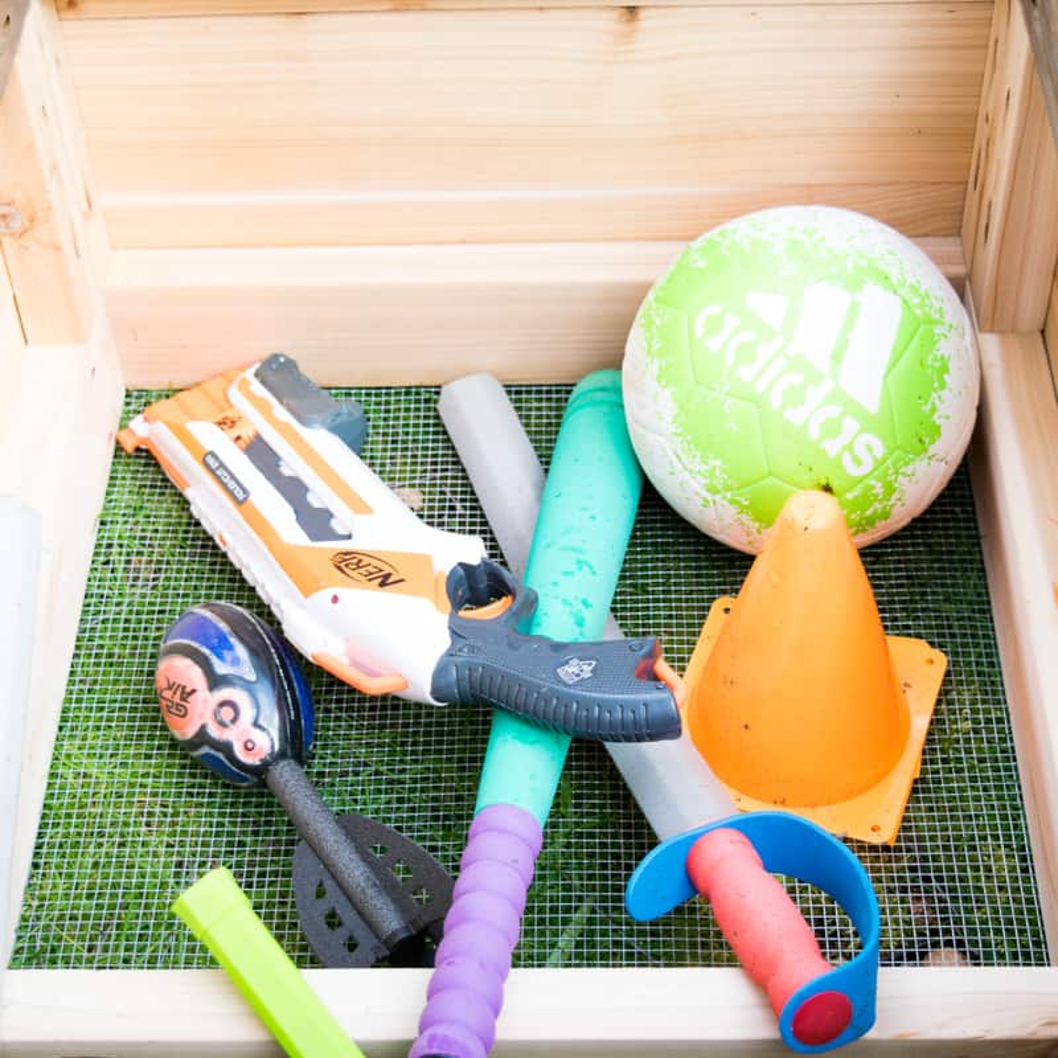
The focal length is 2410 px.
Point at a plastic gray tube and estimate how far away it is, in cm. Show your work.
Pixel: (513, 525)
Endpoints: (454, 382), (692, 823)
Span in pixels = √((692 − 454)² + (823 − 382)²) = 501 px
Actual span ≈ 32.6 cm
Depth = focal length × actual span ÷ span in pixels = 2410 × 32.6 ÷ 501 = 156.8 cm
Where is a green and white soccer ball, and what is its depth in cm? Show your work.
Pixel: (799, 373)
Endpoints: (624, 400), (974, 349)
Span in pixels = √((974 − 624)² + (400 − 349)²) = 354 px
Actual span ≈ 21.4 cm
Depth = focal length × actual span ÷ span in pixels = 2410 × 21.4 ÷ 354 = 145.7 cm
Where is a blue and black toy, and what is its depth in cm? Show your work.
Pixel: (271, 747)
Endpoints: (181, 615), (417, 964)
Span in pixels = √((417 − 181)² + (964 − 615)²) = 421 px
Actual span ≈ 25.1 cm
Depth = focal length × actual span ÷ span in pixels = 2410 × 25.1 ÷ 421 = 143.7 cm
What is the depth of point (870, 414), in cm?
143.8
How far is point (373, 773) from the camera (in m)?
1.47
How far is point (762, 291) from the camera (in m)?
1.45
